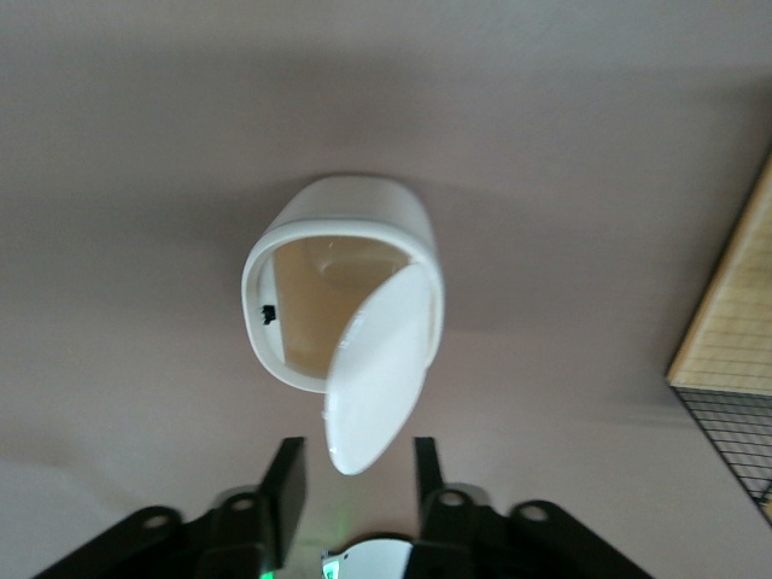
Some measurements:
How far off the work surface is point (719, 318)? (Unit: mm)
20
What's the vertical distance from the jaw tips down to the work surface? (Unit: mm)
285
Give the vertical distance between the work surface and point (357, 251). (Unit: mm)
18
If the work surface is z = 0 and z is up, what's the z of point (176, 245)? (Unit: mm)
0
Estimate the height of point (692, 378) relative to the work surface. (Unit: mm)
19
